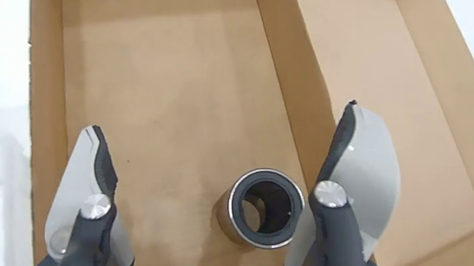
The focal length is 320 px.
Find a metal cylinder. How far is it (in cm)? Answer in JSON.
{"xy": [265, 222], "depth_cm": 25.7}
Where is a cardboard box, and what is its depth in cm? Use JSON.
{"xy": [216, 49], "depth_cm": 31.3}
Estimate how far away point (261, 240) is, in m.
0.20
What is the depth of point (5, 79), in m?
0.28
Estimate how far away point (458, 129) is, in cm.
34.3
